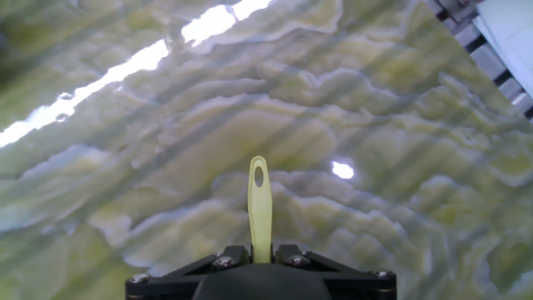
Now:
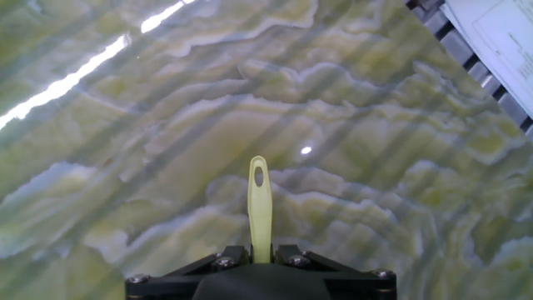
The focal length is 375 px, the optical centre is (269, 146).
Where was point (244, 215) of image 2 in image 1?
[246, 212]
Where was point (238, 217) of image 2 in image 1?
[241, 214]
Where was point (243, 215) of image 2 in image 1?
[246, 212]
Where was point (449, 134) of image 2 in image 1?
[471, 151]
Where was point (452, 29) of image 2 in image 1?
[484, 43]
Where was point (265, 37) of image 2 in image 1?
[286, 40]
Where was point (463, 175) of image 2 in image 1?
[484, 195]
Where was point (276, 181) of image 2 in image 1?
[283, 182]
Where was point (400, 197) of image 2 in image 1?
[412, 211]
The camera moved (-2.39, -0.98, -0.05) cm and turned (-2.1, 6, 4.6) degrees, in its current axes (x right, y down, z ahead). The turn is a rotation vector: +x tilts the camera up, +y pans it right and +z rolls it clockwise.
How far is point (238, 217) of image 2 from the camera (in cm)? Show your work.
In image 1: (241, 214)
Lens distortion: small
Without the rotation = (241, 214) rotated by (2.1, -6, -4.6) degrees = (206, 204)
Shift in x = 206 - 238 = -32 px
Pixels from centre = 206 - 269 = -63 px
Depth = (focal length * move right - pixels from centre * move ahead) / shift = (375 * (-2.39) - (-63) * (-0.05)) / (-32) = (-896.25 - 3.15) / (-32) = -899.4 / (-32) = 28.1 cm
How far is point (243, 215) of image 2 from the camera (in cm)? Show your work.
In image 1: (246, 212)
Lens distortion: small
Without the rotation = (246, 212) rotated by (2.1, -6, -4.6) degrees = (211, 202)
Shift in x = 211 - 243 = -32 px
Pixels from centre = 211 - 269 = -58 px
Depth = (focal length * move right - pixels from centre * move ahead) / shift = (375 * (-2.39) - (-58) * (-0.05)) / (-32) = (-896.25 - 2.9) / (-32) = -899.15 / (-32) = 28.1 cm
